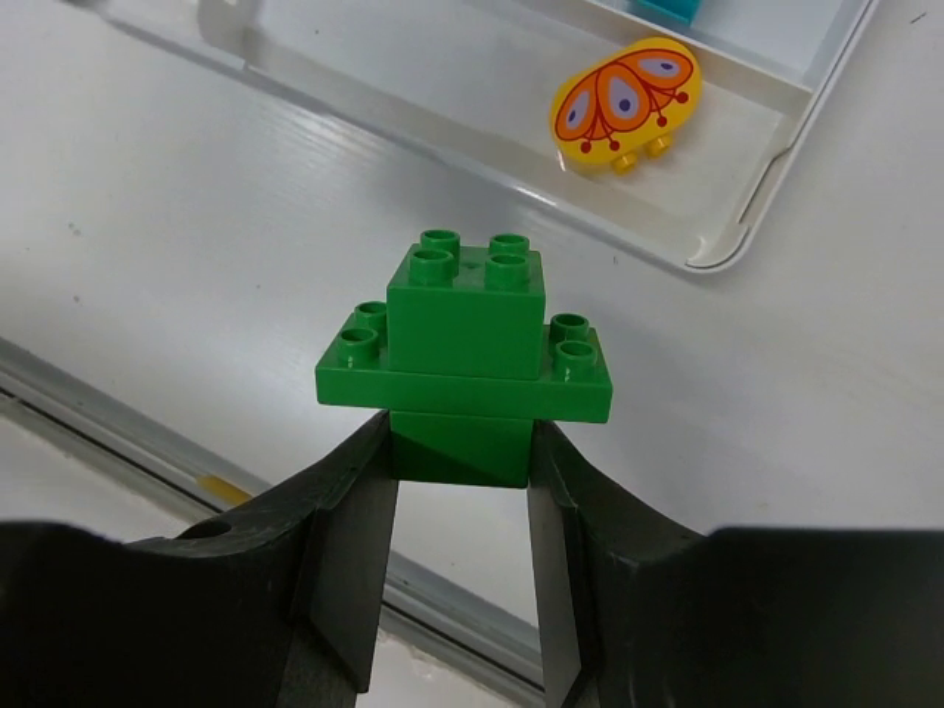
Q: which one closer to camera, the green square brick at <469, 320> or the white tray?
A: the green square brick
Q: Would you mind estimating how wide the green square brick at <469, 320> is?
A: roughly 3.1 cm
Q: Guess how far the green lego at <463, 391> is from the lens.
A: roughly 12.2 cm
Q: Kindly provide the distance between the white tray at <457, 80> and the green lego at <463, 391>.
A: roughly 21.0 cm
